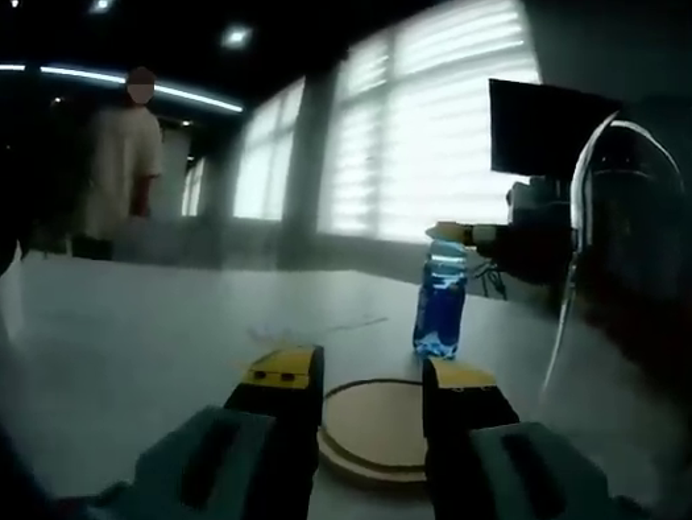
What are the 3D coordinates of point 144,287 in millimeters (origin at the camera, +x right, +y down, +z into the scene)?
(-505, 81, 558)

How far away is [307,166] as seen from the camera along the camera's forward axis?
104.61 inches

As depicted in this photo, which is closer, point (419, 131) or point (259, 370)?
point (259, 370)

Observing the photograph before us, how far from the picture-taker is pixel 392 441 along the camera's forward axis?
0.637 feet

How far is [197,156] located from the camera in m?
4.909

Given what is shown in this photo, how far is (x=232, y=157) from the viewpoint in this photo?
4.569 m

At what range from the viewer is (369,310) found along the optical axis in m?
0.666

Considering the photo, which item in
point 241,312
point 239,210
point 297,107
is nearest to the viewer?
point 241,312

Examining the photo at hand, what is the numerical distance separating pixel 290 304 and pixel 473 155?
4.221ft

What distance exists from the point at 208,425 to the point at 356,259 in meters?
2.004

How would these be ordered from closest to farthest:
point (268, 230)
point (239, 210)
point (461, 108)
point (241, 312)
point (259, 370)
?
point (259, 370)
point (241, 312)
point (461, 108)
point (268, 230)
point (239, 210)

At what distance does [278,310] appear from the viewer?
23.05 inches

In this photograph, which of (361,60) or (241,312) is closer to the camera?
(241,312)

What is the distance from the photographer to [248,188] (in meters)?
3.869

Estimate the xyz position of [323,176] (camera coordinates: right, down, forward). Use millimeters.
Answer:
(-212, -750, 2433)

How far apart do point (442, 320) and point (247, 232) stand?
2039 millimetres

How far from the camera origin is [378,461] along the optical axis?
0.169 m

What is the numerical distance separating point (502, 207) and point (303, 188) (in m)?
1.948

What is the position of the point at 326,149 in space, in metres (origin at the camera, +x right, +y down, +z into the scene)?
(-0.199, -1.007, 2.427)

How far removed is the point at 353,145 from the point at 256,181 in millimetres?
2020

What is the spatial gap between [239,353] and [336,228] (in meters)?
1.937

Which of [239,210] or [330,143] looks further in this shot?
[239,210]

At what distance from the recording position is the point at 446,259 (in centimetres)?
38.7
